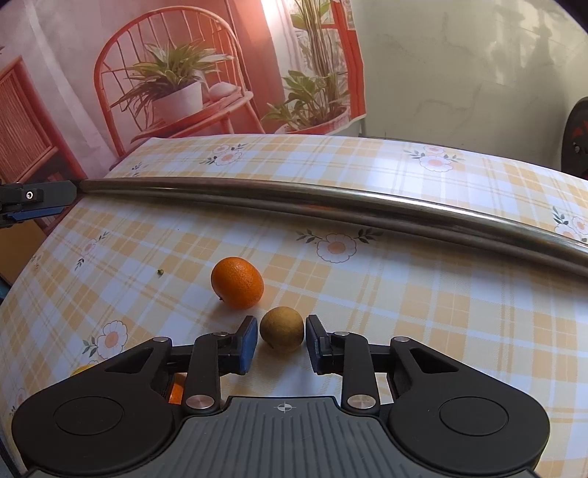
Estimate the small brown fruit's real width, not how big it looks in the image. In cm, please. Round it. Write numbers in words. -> Three centimetres
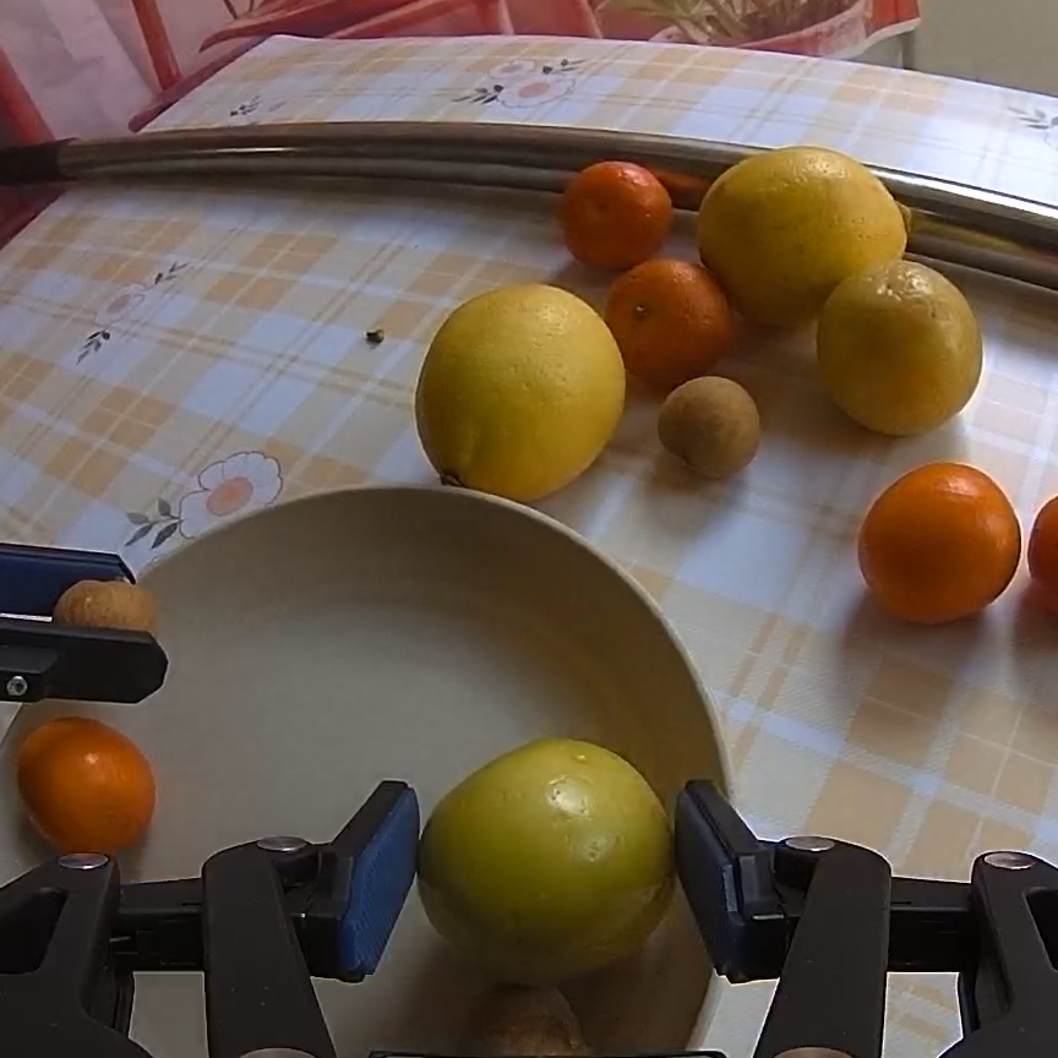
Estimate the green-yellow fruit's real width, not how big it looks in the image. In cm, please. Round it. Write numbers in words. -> Four centimetres
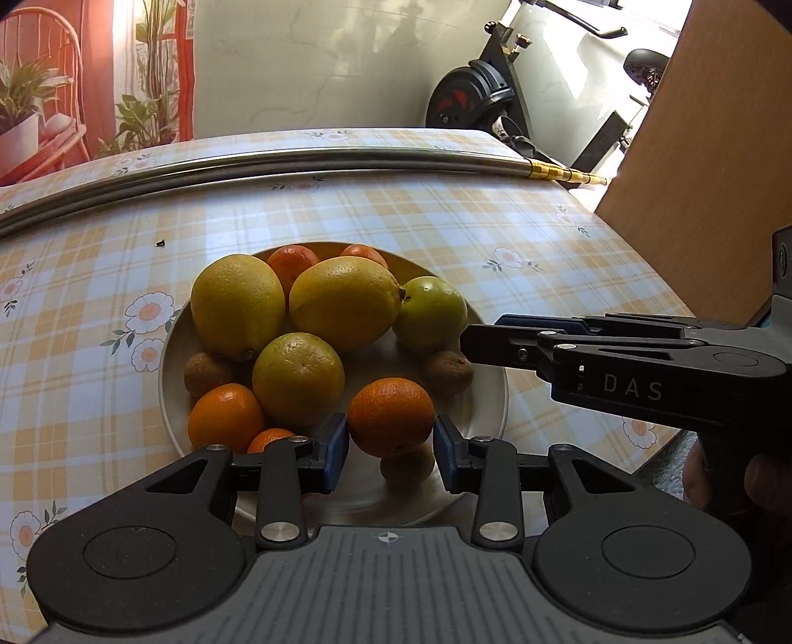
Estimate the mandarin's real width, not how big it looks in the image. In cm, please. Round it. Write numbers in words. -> Three centimetres
